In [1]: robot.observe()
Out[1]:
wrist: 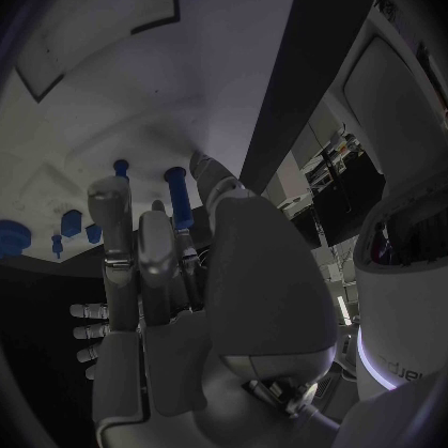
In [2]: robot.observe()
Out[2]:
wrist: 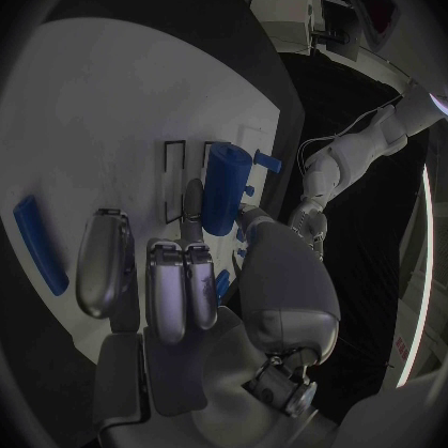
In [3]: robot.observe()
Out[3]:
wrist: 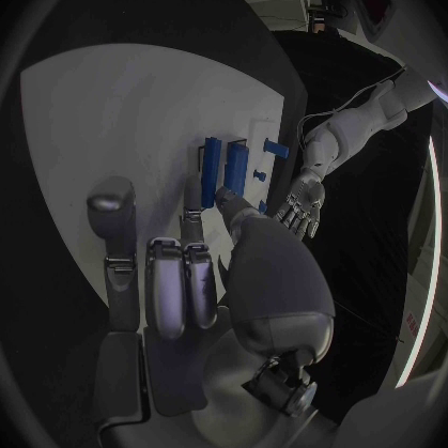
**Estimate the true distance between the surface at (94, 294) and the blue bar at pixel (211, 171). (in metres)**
The surface at (94, 294) and the blue bar at pixel (211, 171) sit about 0.140 m from each other.

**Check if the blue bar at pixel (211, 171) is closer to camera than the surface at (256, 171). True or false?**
True

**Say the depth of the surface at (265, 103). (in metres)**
The camera sees the surface at (265, 103) at a depth of 0.209 m.

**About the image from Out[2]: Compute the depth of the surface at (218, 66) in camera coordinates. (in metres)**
The depth of the surface at (218, 66) is 0.109 m.

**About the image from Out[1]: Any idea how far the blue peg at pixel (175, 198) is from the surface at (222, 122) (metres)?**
distance from the blue peg at pixel (175, 198) to the surface at (222, 122) is roughly 0.065 m

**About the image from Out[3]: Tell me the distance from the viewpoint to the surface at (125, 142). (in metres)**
In camera coordinates, the surface at (125, 142) has a depth of 0.078 m.

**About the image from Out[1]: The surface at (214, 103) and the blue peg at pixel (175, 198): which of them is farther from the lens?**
When the surface at (214, 103) and the blue peg at pixel (175, 198) are compared by camera distance, the farther is the blue peg at pixel (175, 198).

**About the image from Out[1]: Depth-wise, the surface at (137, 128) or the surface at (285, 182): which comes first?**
The nearer to the camera, of the surface at (137, 128) and the surface at (285, 182), is the surface at (137, 128).

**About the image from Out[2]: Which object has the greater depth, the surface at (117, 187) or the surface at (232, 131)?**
Between the surface at (117, 187) and the surface at (232, 131), the object deeper in the scene is the surface at (232, 131).

